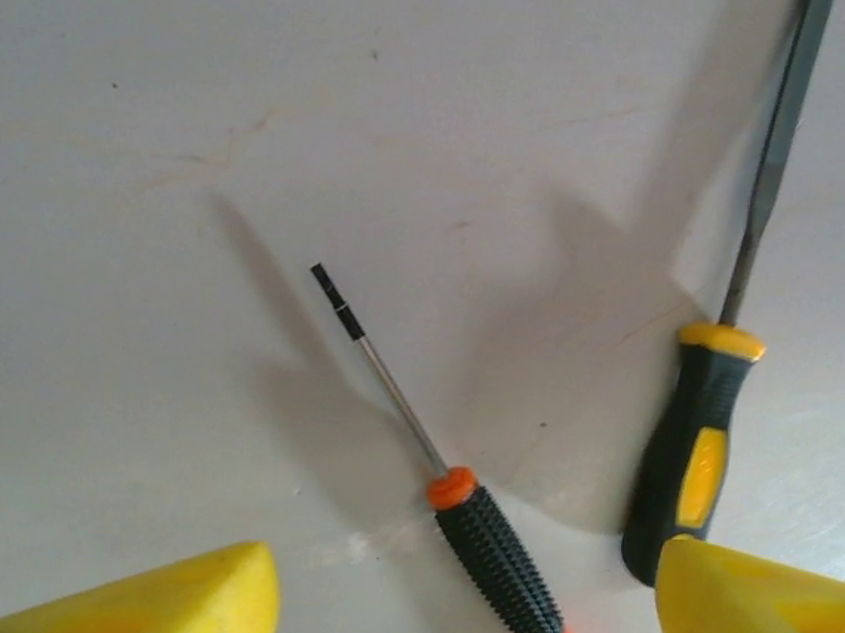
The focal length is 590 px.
Q: For the orange-and-black screwdriver seen at (x=497, y=559), what's the left/right correction for the gripper?
A: right 0.7 cm
Q: From the tips of the fingers, how far forward along the approach axis is the orange-and-black screwdriver seen at (x=497, y=559)?
A: 2.4 cm
